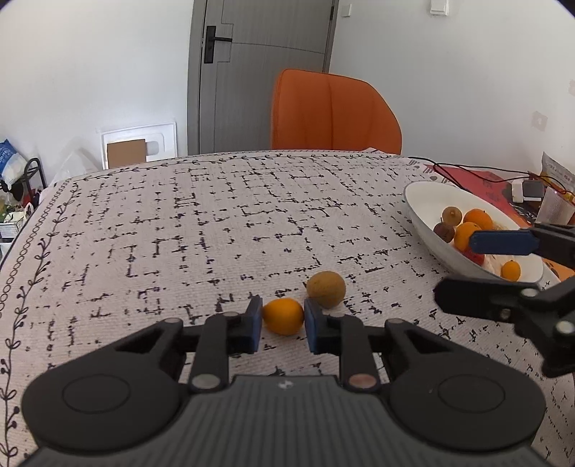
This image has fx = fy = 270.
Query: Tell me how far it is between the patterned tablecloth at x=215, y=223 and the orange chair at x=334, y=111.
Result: 0.652 metres
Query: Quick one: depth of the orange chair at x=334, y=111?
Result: 0.740 metres
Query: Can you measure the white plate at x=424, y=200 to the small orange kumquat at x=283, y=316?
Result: 0.262 metres
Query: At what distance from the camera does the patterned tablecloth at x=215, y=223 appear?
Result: 0.250 metres
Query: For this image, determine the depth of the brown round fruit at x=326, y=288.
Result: 0.179 metres
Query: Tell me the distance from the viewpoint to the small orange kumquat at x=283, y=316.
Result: 0.138 metres
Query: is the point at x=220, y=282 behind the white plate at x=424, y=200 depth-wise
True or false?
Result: false
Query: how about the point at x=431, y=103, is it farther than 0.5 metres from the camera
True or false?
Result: true
